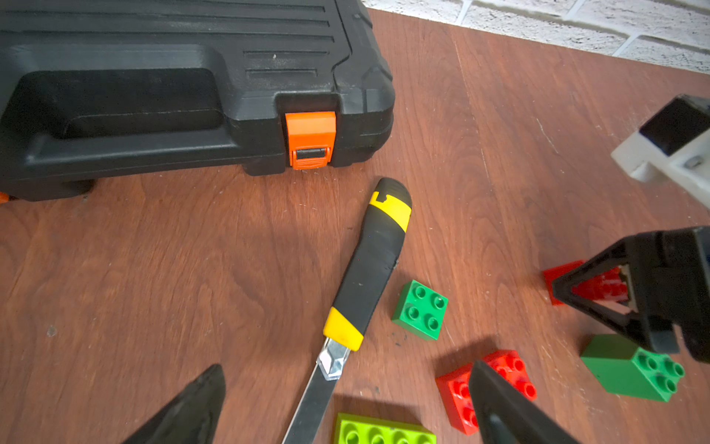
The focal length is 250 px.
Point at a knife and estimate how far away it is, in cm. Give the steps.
Location: (377, 262)
Endpoints: (330, 308), (369, 322)
Apparent size = √((369 − 330)² + (322 − 308)²) = 41 px
Actual size ≈ 3.1 cm
Depth = focal length × actual size ÷ apparent size = 250 × 3.1 ÷ 41 = 18.9 cm
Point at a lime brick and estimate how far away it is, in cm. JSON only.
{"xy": [384, 430], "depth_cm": 15.8}
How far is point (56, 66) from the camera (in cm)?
15.1
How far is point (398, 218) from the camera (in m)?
0.217
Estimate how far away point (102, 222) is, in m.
0.192
